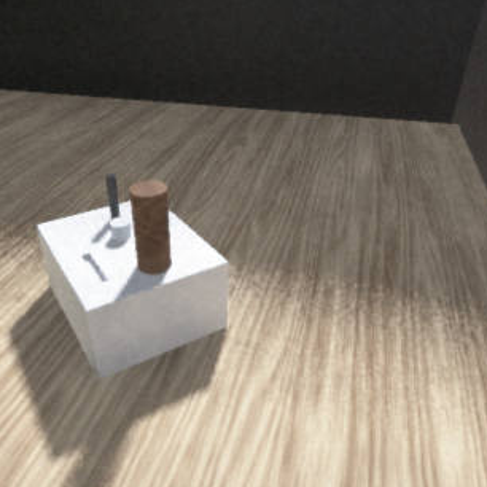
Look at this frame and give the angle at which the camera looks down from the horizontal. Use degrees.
32 deg
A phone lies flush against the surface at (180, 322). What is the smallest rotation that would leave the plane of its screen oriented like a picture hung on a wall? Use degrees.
0 deg
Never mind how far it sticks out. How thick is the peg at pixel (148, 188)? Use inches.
0.7 in
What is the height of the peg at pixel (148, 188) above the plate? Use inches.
1.6 in
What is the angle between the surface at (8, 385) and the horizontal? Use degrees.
0 deg
